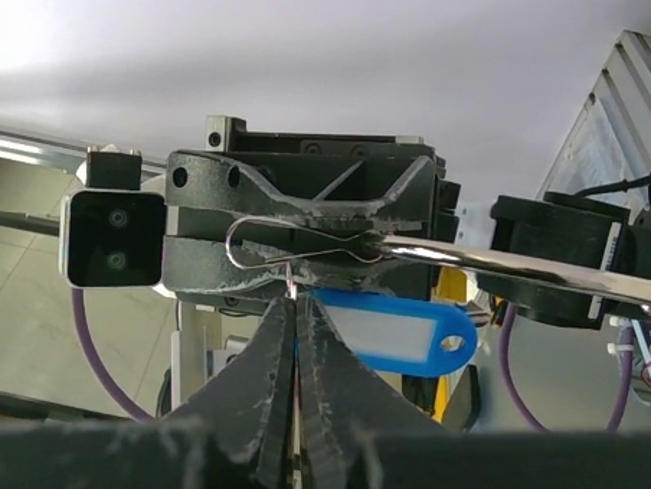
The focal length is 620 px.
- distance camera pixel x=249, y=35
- Around 675 millimetres.
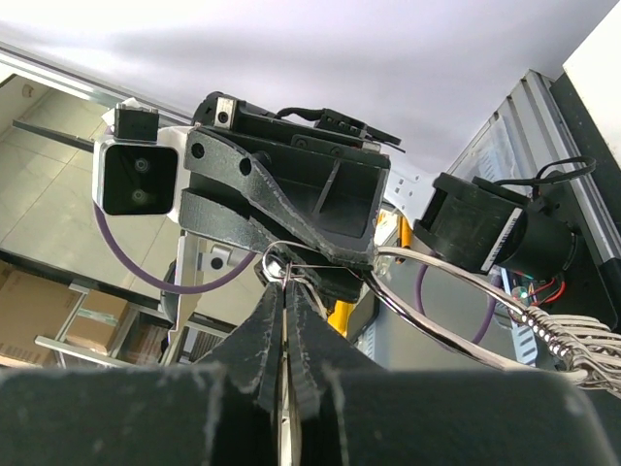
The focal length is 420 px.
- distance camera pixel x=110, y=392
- Around 31 millimetres.
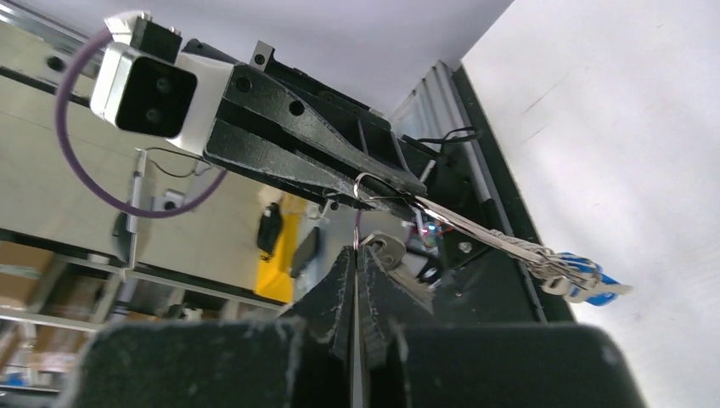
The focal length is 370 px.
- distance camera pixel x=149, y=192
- Around 648 millimetres.
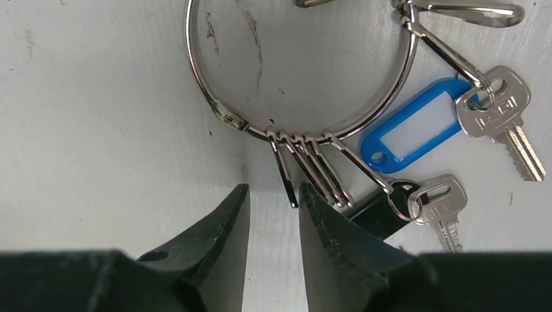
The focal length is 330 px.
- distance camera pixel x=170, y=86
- Around 137 millimetres.
